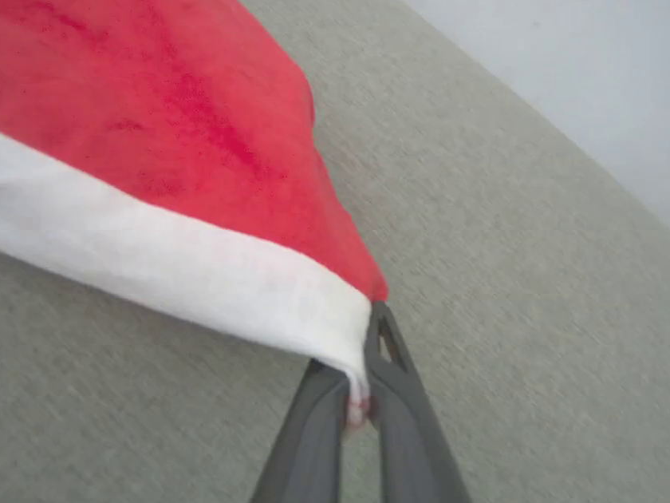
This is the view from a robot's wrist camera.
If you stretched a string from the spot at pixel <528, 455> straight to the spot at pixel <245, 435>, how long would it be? 10.9 cm
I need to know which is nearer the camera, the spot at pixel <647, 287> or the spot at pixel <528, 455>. the spot at pixel <528, 455>
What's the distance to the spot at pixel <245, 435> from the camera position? 12.8 cm
